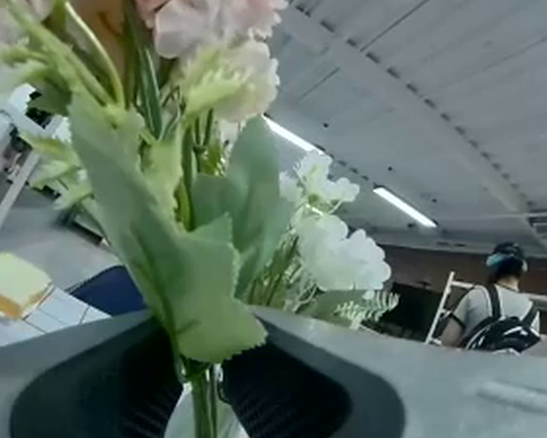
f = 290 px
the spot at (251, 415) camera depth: 10.0 cm.
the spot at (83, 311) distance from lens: 44.2 cm.
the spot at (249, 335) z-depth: 9.1 cm.
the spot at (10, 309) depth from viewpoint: 27.2 cm.
